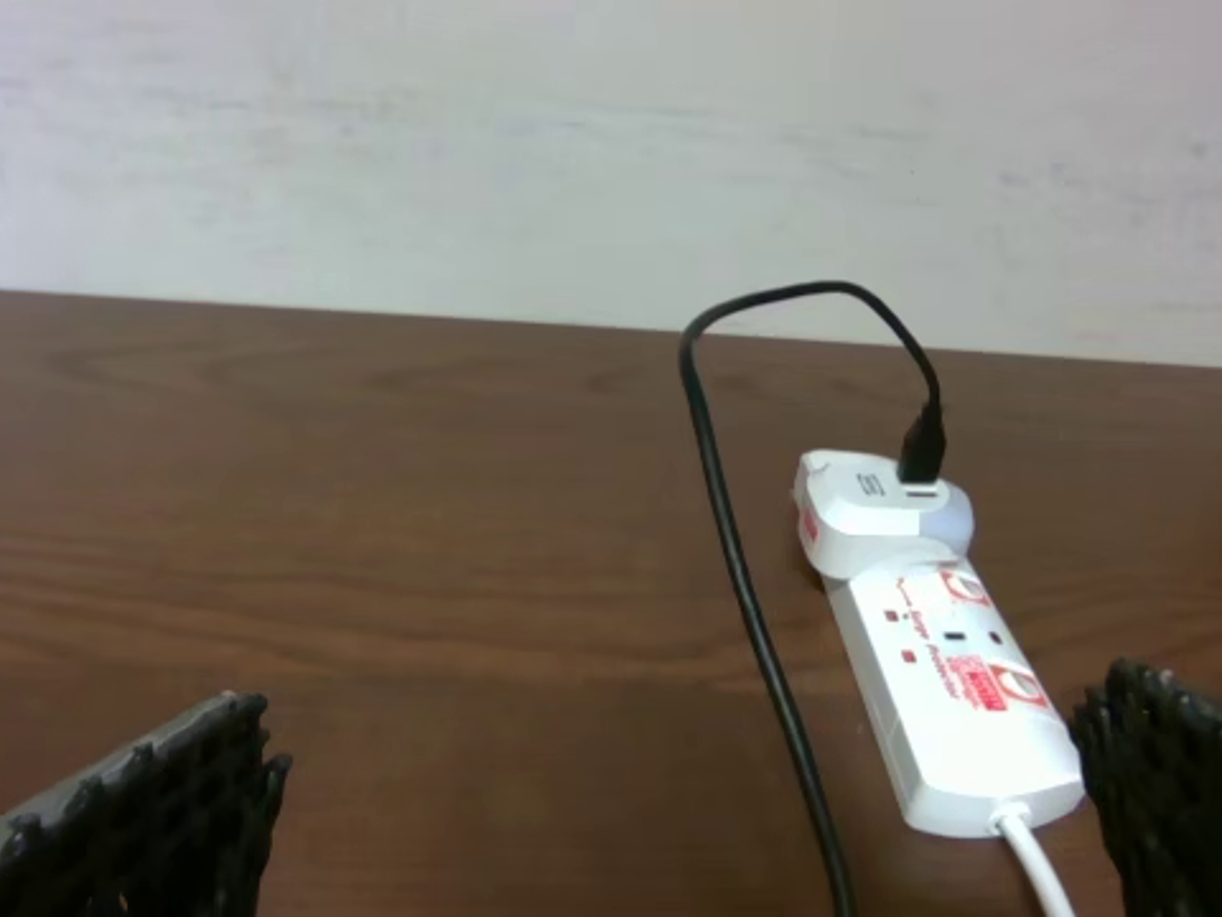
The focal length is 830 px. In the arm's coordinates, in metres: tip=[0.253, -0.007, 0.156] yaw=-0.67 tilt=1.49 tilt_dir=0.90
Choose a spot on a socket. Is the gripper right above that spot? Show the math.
Socket: pixel (961, 689)
Where the gripper would land: below the picture
Gap right in the picture: about 0.120 m
Gap up in the picture: about 0.148 m
Picture right, in the arm's axes = (cos(yaw), sin(yaw)) = (cos(-0.67), sin(-0.67)) = (0.784, -0.621)
Picture up, in the arm's axes = (-sin(yaw), cos(yaw)) = (0.621, 0.784)
Move = gap right * picture right + gap up * picture up = 0.120 * (0.784, -0.621) + 0.148 * (0.621, 0.784) = (0.186, 0.042) m
New position = tip + move = (0.253, -0.007) + (0.186, 0.042) = (0.439, 0.035) m
Distance to move = sqrt(0.186^2 + 0.042^2) = 0.191 m
Lined up (within 0.02 m)? 0.191 >= 0.02, so no
